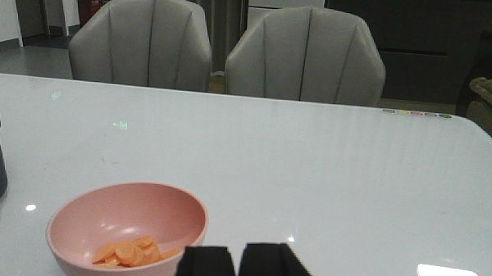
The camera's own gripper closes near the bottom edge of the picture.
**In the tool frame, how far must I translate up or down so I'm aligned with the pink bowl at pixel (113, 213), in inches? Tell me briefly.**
Go 4.6 in down.

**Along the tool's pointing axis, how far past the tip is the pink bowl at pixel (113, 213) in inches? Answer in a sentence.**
The approach-axis offset between the TCP and the pink bowl is 10.5 in.

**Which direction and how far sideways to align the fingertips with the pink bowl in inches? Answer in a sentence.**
In the left-right direction, the pink bowl is displaced from the claw by 4.7 in left.

